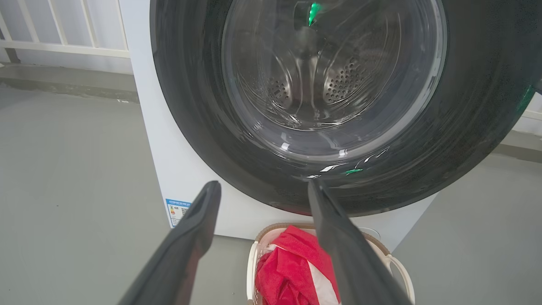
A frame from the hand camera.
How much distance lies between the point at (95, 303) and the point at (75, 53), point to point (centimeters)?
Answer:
About 125.7 centimeters.
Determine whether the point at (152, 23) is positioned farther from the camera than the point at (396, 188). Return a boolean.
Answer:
False
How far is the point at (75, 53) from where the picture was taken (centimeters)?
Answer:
About 110.5 centimeters.
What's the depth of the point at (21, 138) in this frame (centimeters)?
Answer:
About 87.6 centimeters.
